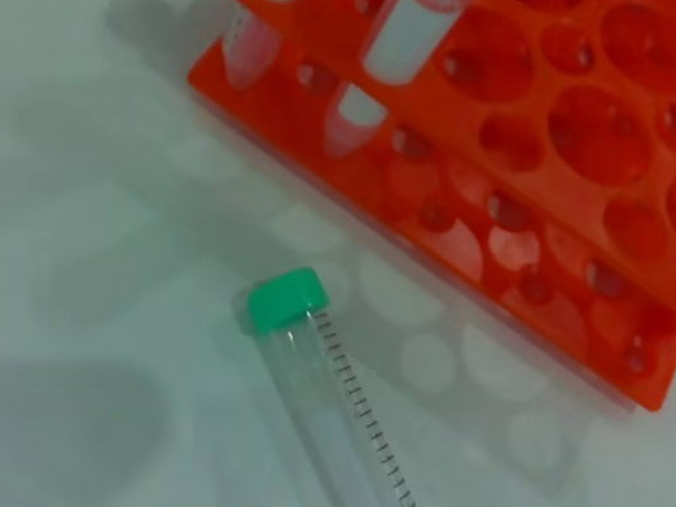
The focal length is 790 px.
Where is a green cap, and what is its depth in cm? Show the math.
Position in the image: (284, 298)
Opposite edges: (250, 317), (320, 281)
Apparent size = √((320 − 250)² + (317 − 281)²) = 79 px
True size ≈ 2.1 cm
Depth = focal length × true size ÷ apparent size = 790 × 2.1 ÷ 79 = 21.0 cm
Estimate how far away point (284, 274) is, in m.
0.206
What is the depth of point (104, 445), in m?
0.198
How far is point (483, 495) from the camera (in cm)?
21.6
